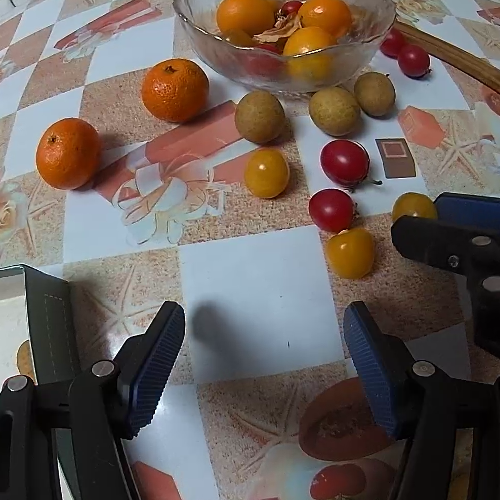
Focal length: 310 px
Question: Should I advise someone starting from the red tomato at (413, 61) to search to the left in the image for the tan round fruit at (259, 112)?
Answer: Yes

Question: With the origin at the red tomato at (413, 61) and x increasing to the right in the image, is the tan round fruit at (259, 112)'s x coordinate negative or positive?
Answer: Negative

